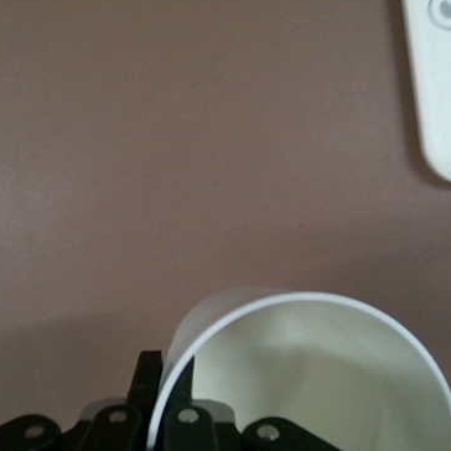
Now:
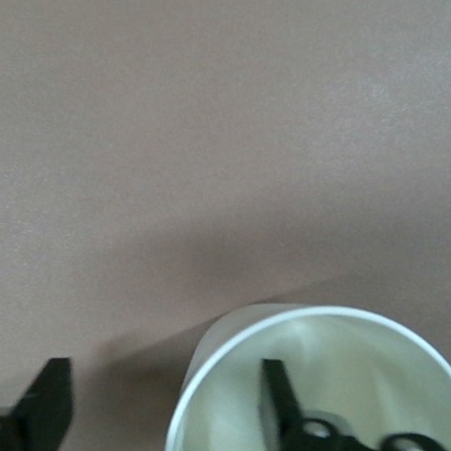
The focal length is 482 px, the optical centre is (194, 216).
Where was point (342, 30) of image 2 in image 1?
[142, 225]
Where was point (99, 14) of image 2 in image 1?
[2, 199]
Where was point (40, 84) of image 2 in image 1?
out of view
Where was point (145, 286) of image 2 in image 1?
[5, 355]
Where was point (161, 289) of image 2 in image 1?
[13, 358]
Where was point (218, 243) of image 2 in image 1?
[48, 338]
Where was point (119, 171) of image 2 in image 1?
[0, 290]
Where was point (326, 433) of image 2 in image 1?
on the gripper
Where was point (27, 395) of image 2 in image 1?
on the gripper
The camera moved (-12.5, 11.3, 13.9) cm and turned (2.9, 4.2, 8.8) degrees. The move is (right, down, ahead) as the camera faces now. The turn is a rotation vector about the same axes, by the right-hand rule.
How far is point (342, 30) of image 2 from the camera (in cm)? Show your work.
Match in image 1: (142, 225)
Lens distortion: small
Corrected for the turn = (142, 225) rotated by (-2.9, -4.2, -8.8) degrees = (110, 260)
Shift in x = 110 - 342 = -232 px
Pixels from centre = 110 - 194 = -84 px
Depth = (focal length × move right - pixels from centre × move ahead) / shift = (482 × (-12.5) - (-84) × 13.9) / (-232) = (-6025 - (-1167.6)) / (-232) = -4857.4 / (-232) = 20.9 cm
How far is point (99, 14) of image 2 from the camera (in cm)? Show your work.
Match in image 1: (2, 199)
Lens distortion: small
Corrected for the turn = (2, 199) rotated by (-2.9, -4.2, -8.8) degrees = (-39, 257)
Shift in y = 257 - 14 = 243 px
Pixels from centre = 257 - 216 = 41 px
Depth = (focal length × move down - pixels from centre × move ahead) / shift = (482 × 11.3 - 41 × 13.9) / 243 = (5446.6 - 569.9) / 243 = 4876.7 / 243 = 20.1 cm
